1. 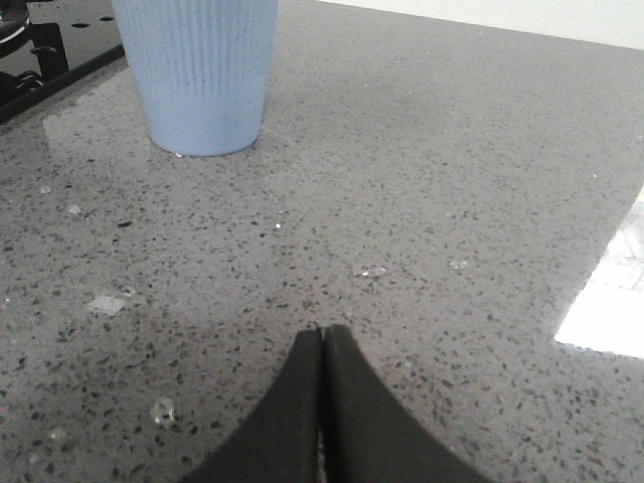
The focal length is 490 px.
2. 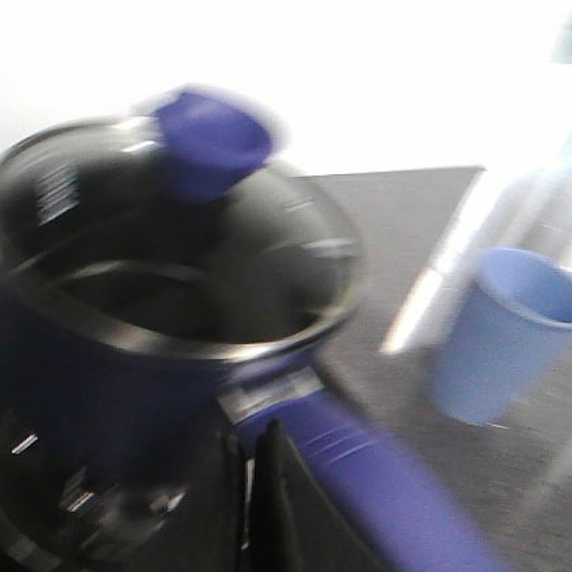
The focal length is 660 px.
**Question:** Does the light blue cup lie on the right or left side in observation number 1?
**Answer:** left

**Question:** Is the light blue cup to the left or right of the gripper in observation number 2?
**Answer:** right

